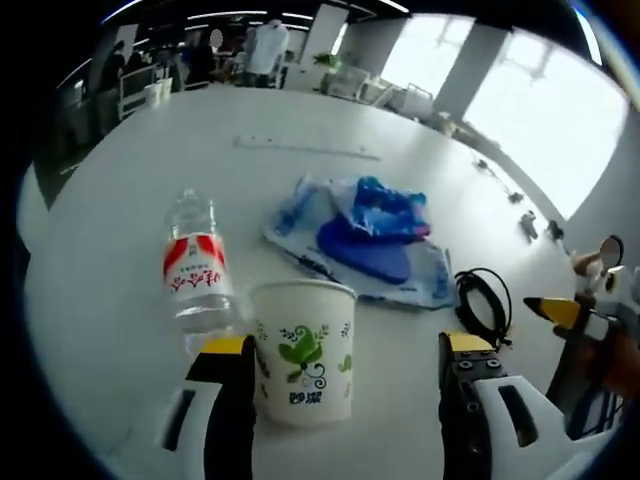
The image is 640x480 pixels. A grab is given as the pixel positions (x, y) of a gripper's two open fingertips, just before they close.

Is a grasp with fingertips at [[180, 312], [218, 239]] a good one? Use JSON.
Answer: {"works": false, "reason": "too_narrow"}

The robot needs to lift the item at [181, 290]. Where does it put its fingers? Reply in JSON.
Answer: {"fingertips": [[160, 290], [233, 247]]}

